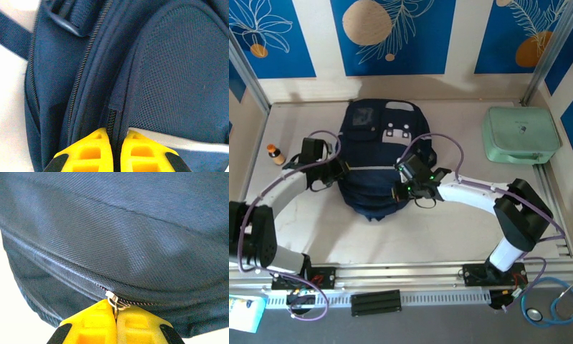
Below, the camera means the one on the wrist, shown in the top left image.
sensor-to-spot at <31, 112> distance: 121 millimetres.
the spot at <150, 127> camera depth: 110 millimetres.
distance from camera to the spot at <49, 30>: 115 millimetres.
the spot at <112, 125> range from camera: 83 millimetres.
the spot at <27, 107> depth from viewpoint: 120 millimetres.
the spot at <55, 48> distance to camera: 116 millimetres.
